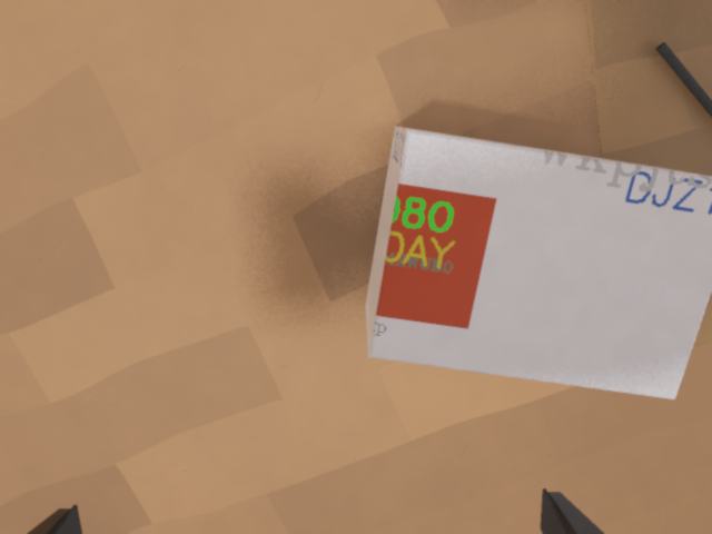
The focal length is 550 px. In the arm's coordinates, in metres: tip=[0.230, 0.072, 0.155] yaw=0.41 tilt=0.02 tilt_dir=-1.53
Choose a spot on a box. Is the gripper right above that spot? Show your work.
Box: at (539, 264)
Where the gripper would land: (334, 298)
Gap right in the image ≈ 0.066 m
Gap up in the image ≈ 0.026 m
Image right, in the arm's axes = (cos(yaw), sin(yaw)) = (cos(0.41), sin(0.41)) = (0.917, 0.399)
Image up, in the arm's axes = (-sin(yaw), cos(yaw)) = (-0.399, 0.917)
Move = gap right × image right + gap up × image up = 0.066 × (0.917, 0.399) + 0.026 × (-0.399, 0.917) = (0.050, 0.050) m
New position = tip + move = (0.230, 0.072) + (0.050, 0.050) = (0.280, 0.122) m
Distance to move = √(0.050² + 0.050²) = 0.071 m
Lined up (within 0.02 m)? 0.071 ≥ 0.02, so no
